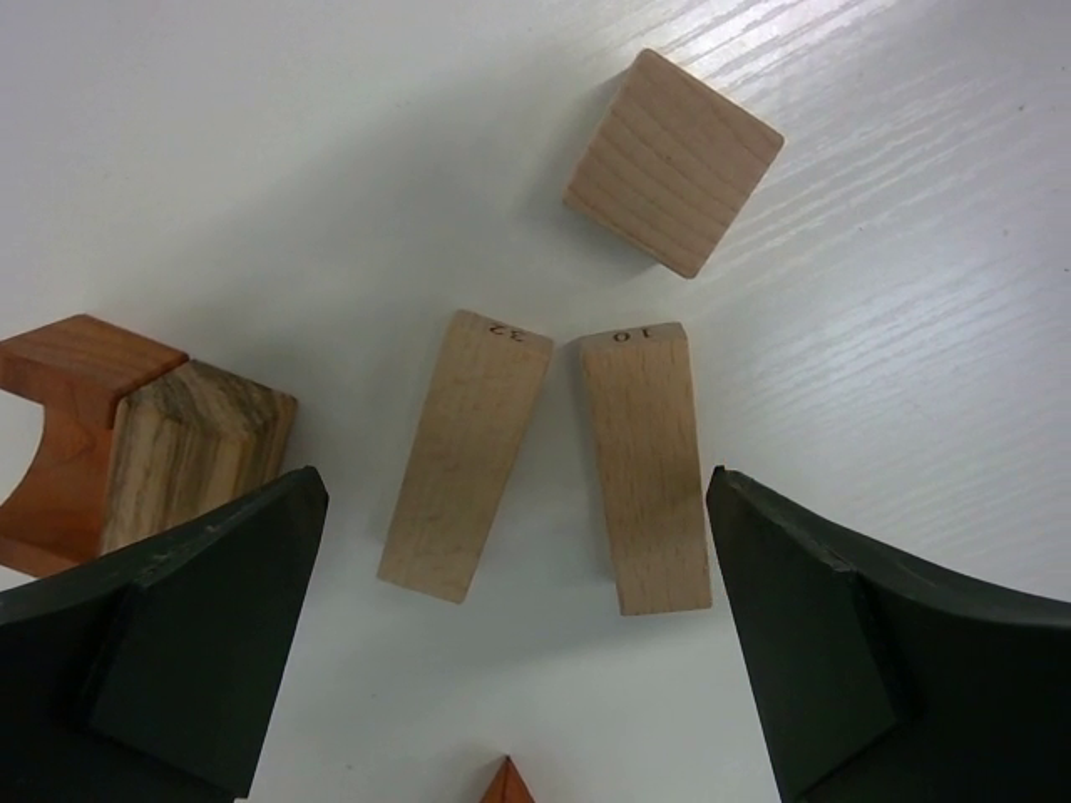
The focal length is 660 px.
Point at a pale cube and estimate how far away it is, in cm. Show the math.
Position in the image: (675, 163)
Endpoints: (622, 236), (714, 93)
Size in pixels = √((714 − 622)² + (236 − 93)²) = 170 px
Physical size ≈ 2.9 cm
Distance = focal length × physical size ÷ size in pixels = 660 × 2.9 ÷ 170 = 11.3 cm
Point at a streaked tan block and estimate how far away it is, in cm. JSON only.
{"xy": [194, 454], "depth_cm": 14.6}
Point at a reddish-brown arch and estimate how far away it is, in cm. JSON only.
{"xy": [57, 429], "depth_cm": 16.8}
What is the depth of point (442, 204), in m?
0.150
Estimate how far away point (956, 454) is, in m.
0.165
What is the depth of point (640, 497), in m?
0.161
